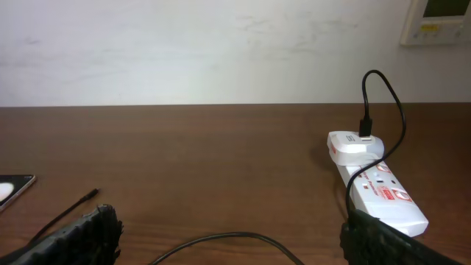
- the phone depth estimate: 15 inches
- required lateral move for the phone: left
